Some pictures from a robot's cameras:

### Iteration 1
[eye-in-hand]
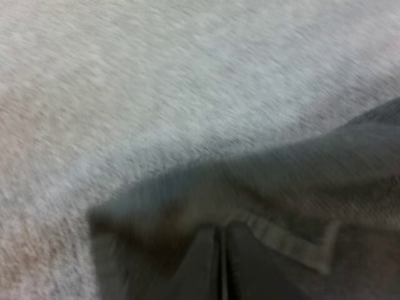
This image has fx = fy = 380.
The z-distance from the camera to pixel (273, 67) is 251 mm.
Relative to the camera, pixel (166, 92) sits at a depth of 225 mm.

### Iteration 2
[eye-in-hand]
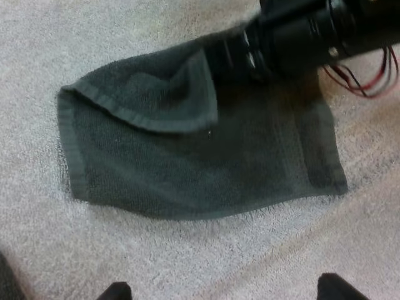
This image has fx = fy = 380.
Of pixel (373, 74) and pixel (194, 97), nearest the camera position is pixel (194, 97).

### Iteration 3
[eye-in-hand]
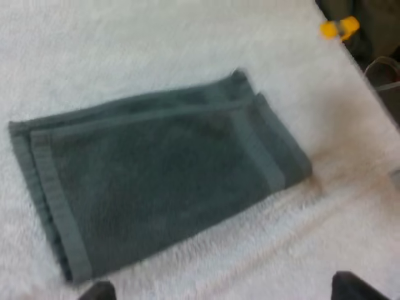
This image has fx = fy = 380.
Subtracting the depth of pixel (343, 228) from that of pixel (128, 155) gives -92 mm.
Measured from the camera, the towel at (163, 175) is 355 mm away.
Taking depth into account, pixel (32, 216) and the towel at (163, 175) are 115 mm apart.

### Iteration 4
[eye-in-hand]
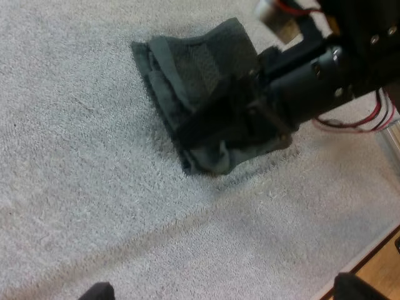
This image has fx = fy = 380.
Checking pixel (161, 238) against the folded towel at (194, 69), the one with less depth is pixel (161, 238).
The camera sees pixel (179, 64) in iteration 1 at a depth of 232 mm.
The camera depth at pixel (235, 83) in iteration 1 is 240 mm.

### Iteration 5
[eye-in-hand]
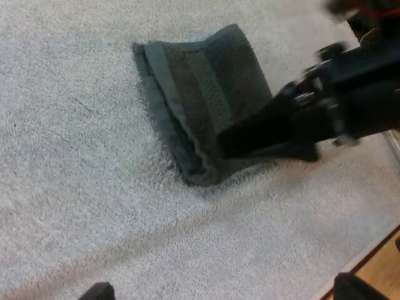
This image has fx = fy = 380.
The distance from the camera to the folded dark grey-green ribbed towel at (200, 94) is 390 mm.

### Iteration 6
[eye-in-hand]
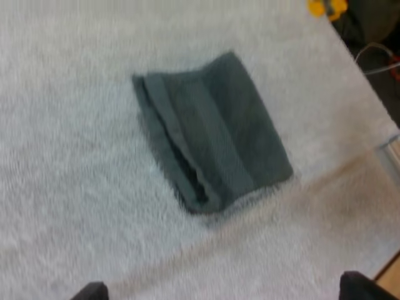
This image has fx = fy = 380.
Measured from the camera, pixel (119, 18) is 382 mm away.
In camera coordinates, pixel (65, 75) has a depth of 335 mm.
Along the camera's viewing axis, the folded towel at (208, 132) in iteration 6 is 397 mm out.
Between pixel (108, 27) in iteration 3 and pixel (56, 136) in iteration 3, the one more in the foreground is pixel (56, 136) in iteration 3.
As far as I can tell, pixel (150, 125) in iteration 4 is 357 mm from the camera.
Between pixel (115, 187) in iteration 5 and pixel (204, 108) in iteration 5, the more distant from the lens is pixel (204, 108) in iteration 5.
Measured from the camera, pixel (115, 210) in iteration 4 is 319 mm away.
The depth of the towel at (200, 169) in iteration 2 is 369 mm.
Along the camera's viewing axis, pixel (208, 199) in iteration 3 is 367 mm out.
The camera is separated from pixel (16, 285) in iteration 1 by 179 mm.
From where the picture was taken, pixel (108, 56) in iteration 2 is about 383 mm away.
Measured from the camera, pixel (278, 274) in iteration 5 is 387 mm away.
